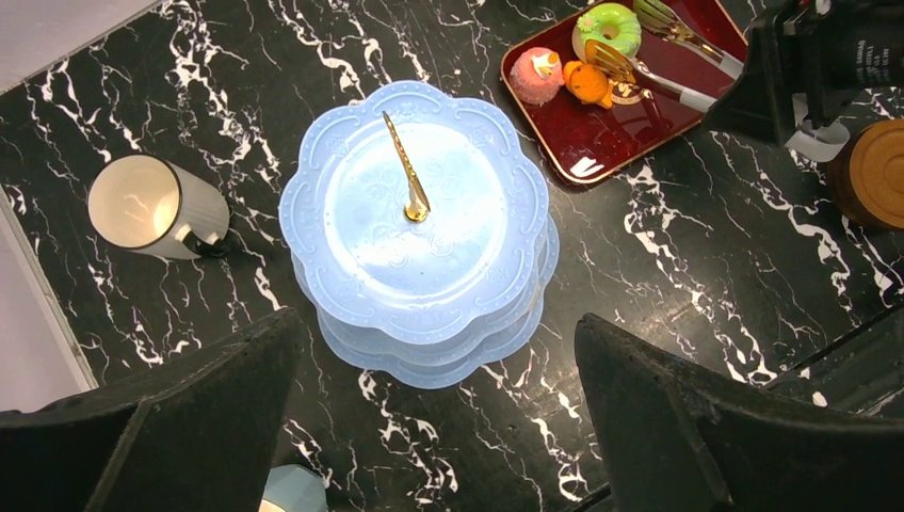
Prompt: What distance along the pointing axis separates the jaws from the green toy donut?
Response: 40.5 cm

Prompt: Project the fingertip-to-dark red tray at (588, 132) vector onto the approach axis: how long is it?
Response: 33.5 cm

Prompt: In this picture, the green toy donut is left of the gripper or right?
Response: right

Prompt: Along the approach direction, how far must the gripper still advance to reach the pink toy cake?
Response: 36.1 cm

Prompt: From the jaws, how far left or right is the pink toy cake?
Response: 9.6 cm right

